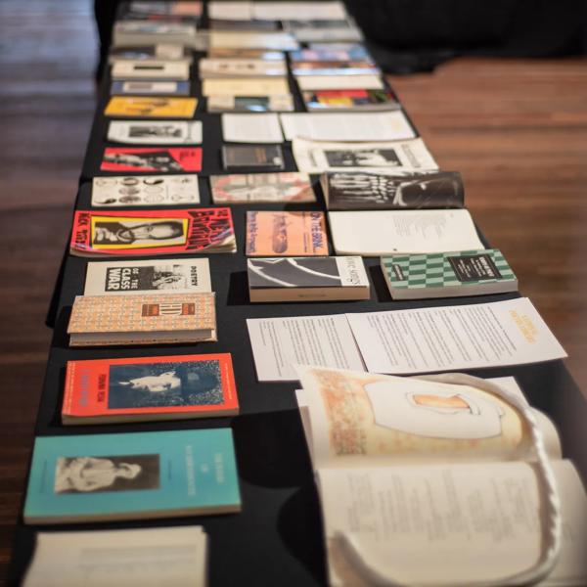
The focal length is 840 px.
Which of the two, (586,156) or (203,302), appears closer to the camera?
(203,302)

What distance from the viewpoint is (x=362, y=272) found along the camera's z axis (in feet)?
5.34

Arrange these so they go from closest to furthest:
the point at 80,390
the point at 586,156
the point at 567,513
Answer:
the point at 567,513 < the point at 80,390 < the point at 586,156

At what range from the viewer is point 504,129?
409 cm

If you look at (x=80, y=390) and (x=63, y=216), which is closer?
(x=80, y=390)

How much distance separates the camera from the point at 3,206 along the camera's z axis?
3.37 m

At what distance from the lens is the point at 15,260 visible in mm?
3037

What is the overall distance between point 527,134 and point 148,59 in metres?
2.09

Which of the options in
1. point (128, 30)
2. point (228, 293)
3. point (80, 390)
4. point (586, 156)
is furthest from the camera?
point (586, 156)

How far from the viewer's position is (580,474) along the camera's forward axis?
3.83ft

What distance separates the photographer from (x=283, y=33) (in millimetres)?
3010

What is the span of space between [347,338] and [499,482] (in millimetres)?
442

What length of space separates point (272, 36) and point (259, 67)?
0.33 meters

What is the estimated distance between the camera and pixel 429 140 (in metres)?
3.94

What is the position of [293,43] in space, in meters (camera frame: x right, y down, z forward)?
(0.00, -0.88, 2.93)

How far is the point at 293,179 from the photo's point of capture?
6.61 ft

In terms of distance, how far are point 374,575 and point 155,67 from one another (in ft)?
6.70

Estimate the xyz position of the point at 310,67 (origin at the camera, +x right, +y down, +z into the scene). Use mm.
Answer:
(56, -738, 2727)

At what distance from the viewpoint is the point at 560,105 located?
14.5 feet

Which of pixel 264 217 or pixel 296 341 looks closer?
pixel 296 341

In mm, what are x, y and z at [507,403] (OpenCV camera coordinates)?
(320, 165, 1253)

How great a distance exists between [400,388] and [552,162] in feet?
9.28

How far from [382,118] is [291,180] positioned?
0.51 m
